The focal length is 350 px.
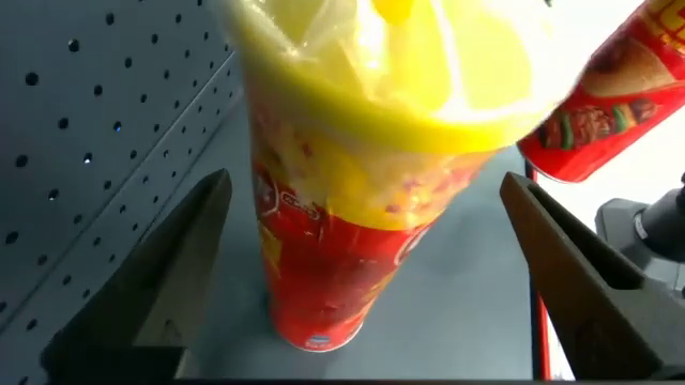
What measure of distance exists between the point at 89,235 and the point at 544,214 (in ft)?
0.768

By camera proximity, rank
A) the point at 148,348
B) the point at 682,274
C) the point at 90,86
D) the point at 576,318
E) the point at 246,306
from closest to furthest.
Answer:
the point at 148,348 < the point at 576,318 < the point at 90,86 < the point at 246,306 < the point at 682,274

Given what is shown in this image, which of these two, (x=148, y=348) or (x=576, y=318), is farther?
(x=576, y=318)

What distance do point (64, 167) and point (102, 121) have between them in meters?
0.032

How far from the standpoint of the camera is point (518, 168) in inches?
12.89

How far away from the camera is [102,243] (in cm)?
21.8

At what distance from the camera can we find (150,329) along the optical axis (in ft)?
0.232

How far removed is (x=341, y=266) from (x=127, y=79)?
0.597ft

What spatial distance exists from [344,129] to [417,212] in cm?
3.2

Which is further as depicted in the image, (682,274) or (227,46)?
(682,274)

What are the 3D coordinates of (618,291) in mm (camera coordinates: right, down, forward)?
(63, 20, 78)

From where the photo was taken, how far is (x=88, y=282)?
0.708ft

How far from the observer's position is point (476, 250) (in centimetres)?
27.4

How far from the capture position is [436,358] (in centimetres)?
22.8

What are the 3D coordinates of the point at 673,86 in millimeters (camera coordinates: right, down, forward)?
(190, -66, 197)

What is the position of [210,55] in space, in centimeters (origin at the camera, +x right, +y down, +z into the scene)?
(-10.3, -11.7, 27.9)

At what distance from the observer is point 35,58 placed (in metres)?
0.151

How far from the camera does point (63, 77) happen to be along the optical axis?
16.6 centimetres

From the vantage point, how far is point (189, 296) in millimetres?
90

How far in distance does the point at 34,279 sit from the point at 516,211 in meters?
0.231

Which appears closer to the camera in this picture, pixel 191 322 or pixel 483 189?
pixel 191 322

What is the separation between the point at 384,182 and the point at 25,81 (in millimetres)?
170

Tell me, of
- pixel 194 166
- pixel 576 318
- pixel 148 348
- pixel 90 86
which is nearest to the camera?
pixel 148 348
